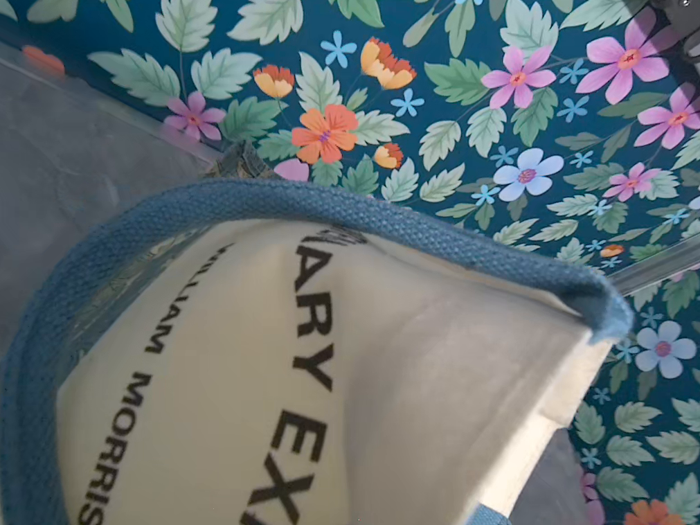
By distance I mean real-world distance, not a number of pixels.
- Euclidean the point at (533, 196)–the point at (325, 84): 12.9 inches
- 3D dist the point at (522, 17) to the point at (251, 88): 10.5 inches
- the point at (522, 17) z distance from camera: 17.3 inches
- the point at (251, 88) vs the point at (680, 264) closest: the point at (251, 88)
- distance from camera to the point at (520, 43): 18.1 inches
